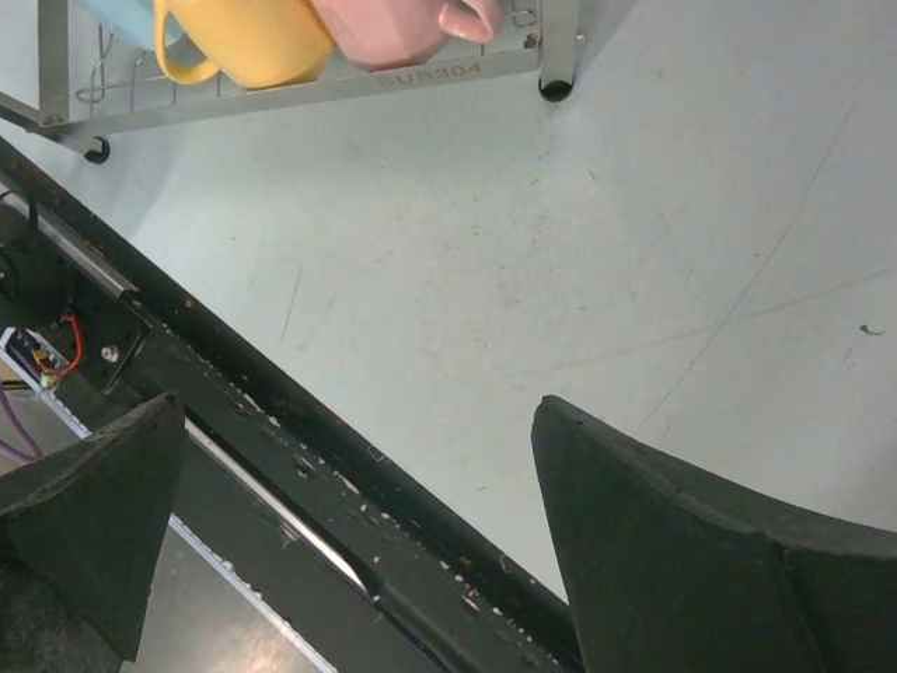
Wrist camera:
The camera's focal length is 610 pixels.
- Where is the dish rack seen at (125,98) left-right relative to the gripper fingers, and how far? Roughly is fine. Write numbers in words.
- Eighteen centimetres left.
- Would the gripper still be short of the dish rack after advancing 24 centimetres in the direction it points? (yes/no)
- Yes.
